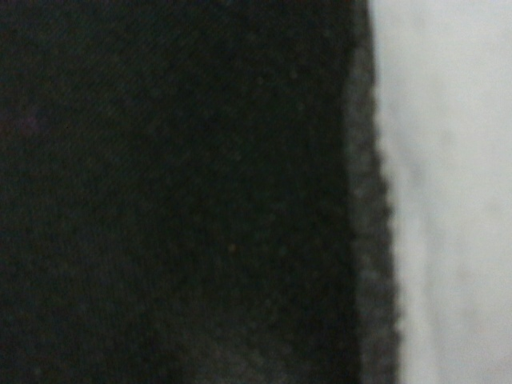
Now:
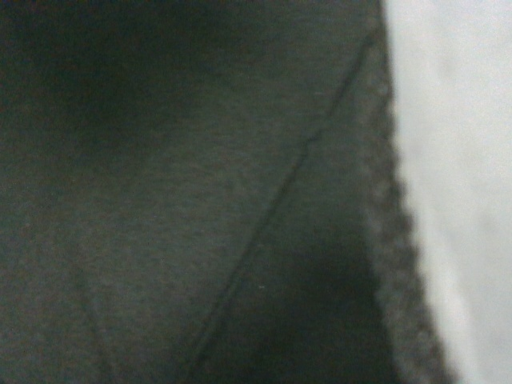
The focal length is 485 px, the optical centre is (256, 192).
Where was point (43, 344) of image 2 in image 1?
out of view
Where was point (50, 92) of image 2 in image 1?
out of view
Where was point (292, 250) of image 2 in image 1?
out of view
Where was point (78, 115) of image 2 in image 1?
out of view
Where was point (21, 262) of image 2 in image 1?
out of view
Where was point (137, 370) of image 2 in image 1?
out of view
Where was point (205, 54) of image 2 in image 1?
out of view
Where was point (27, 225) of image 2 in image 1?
out of view
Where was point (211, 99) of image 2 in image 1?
out of view
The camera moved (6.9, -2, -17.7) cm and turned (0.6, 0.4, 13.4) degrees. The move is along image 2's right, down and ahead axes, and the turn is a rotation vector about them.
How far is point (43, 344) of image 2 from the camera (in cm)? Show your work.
In image 1: out of view, so can't triangulate
Depth by eye ~ 23.3 cm
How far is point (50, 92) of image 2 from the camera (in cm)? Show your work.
In image 1: out of view, so can't triangulate
Depth by eye ~ 23.3 cm
